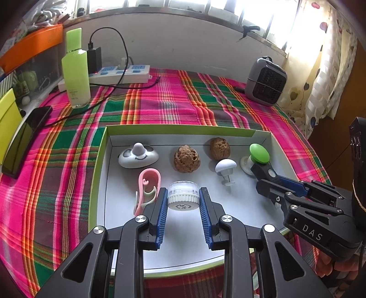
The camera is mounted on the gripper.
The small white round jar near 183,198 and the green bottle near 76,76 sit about 10.0 inches from each other.
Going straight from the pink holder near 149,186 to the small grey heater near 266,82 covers 15.0 inches.
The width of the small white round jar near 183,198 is 1.0 inches.
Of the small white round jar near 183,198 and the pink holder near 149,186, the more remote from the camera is the pink holder.
